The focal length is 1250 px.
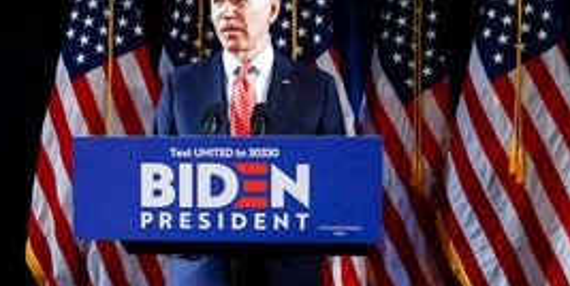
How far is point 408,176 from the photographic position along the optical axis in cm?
395

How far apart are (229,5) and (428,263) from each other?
66.6 inches

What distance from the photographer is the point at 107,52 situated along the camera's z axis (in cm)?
410

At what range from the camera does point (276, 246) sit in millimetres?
1948

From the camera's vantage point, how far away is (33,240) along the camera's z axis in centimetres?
405

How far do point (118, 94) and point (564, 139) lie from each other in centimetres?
143

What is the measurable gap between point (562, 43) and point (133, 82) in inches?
54.2

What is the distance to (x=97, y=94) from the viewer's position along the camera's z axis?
409 centimetres

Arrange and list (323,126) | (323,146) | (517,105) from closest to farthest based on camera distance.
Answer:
(323,146)
(323,126)
(517,105)

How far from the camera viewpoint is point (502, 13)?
3.93 m

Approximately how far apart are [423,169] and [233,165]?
210 cm

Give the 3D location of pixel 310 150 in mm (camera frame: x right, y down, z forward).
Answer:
(40, 12, 1929)

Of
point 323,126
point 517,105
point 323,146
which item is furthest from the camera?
point 517,105

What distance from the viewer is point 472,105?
3920 millimetres

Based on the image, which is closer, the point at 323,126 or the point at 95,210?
the point at 95,210

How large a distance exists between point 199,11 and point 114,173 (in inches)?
86.9

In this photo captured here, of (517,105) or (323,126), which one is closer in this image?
(323,126)

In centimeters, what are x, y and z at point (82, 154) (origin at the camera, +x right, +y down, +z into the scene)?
(-32, 2, 197)

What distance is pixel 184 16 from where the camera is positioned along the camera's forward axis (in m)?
4.17

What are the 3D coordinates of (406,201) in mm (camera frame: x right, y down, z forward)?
(386, 186, 3947)

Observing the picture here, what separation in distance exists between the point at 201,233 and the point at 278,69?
0.75 meters

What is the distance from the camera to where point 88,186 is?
1.96m
